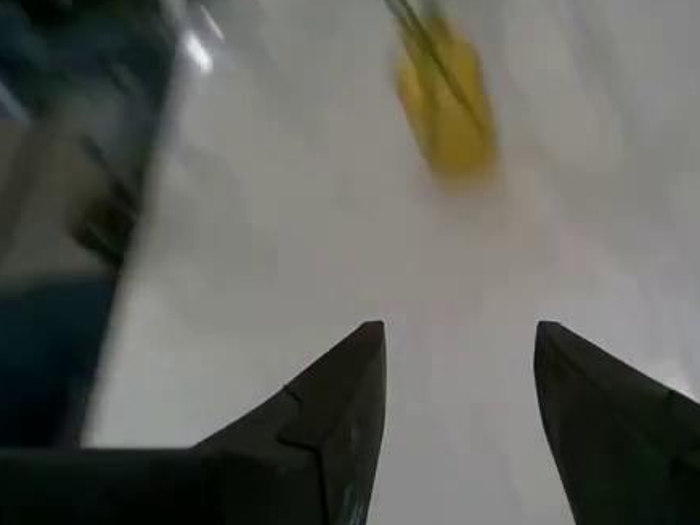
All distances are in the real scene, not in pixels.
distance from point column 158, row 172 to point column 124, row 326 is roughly 6.8 inches
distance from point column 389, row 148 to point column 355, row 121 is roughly 2.1 inches
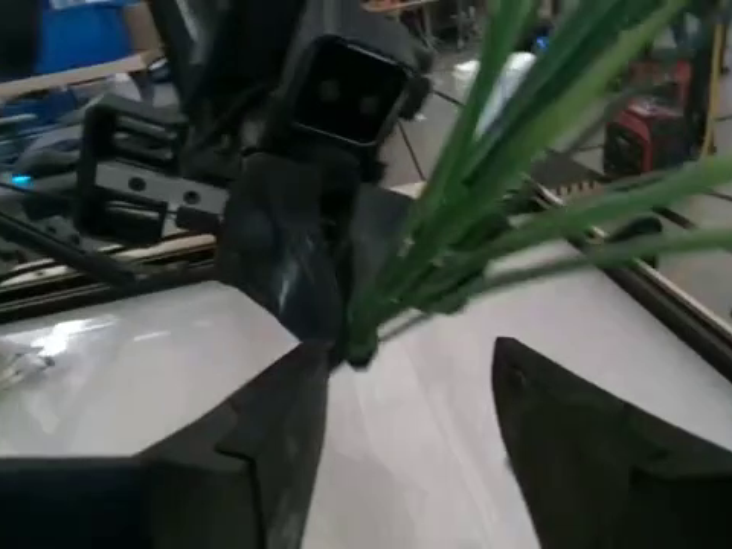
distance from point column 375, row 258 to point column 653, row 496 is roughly 4.9 inches
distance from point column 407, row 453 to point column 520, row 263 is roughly 10.4 inches
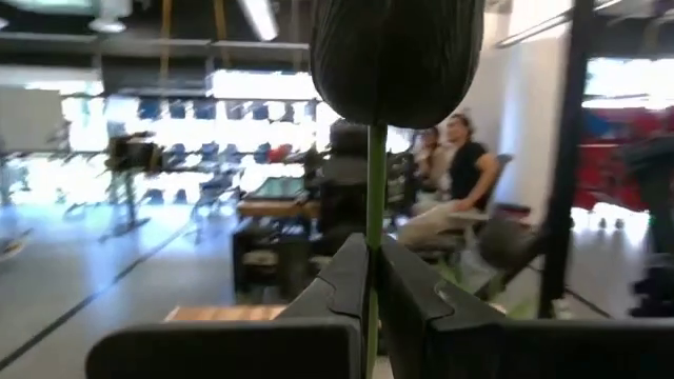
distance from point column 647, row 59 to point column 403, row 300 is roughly 223.5 inches
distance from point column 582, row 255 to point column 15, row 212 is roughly 260.0 inches
